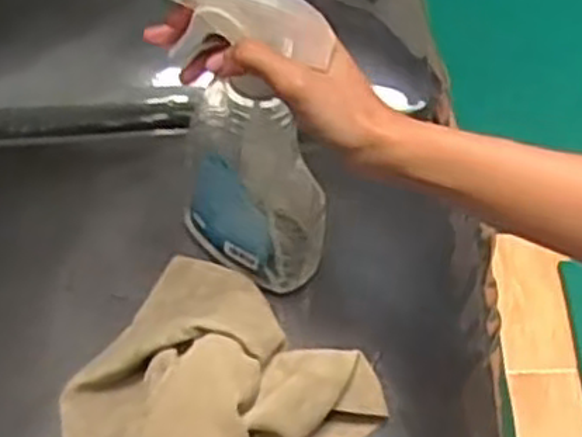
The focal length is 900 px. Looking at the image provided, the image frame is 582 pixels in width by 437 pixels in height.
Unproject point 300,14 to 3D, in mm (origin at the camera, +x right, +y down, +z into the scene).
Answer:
(4, -99, 434)

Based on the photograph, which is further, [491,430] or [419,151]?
[491,430]

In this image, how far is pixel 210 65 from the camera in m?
0.446

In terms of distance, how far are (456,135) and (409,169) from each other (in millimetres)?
29

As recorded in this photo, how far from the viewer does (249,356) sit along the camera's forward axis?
1.667 ft

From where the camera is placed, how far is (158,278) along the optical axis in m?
0.589

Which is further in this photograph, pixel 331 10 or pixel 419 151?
pixel 331 10

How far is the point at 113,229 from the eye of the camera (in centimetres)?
61.0

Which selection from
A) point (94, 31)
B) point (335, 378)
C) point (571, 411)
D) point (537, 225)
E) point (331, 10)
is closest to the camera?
point (537, 225)

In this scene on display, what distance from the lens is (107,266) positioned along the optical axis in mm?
599

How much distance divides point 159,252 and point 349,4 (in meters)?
0.364

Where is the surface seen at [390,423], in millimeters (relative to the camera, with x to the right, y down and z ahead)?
(59, 122, 538)

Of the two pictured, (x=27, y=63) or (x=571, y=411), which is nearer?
(x=27, y=63)

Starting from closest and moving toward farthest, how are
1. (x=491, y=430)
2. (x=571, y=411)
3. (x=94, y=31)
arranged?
(x=491, y=430)
(x=94, y=31)
(x=571, y=411)

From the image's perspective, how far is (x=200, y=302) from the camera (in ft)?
1.823

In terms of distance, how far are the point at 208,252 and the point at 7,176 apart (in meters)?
0.177

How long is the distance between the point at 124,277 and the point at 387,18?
397mm

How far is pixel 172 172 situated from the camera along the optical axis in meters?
0.637

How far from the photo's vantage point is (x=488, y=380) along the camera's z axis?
59.2 centimetres

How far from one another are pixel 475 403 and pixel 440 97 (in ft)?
1.008

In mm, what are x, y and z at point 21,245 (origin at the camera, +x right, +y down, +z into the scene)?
(-177, 17, 617)

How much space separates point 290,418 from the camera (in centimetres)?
50.3

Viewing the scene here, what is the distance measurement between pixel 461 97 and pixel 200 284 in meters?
1.647
